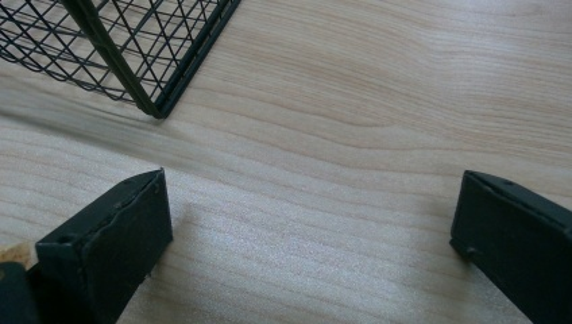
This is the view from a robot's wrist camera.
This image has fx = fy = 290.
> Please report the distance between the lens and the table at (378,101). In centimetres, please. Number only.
12.0
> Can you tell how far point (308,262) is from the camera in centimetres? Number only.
9.1
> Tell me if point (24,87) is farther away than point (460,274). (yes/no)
yes
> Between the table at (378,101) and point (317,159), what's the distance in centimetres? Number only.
3.7
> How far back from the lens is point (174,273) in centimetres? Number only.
9.0
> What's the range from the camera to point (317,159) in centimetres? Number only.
10.8
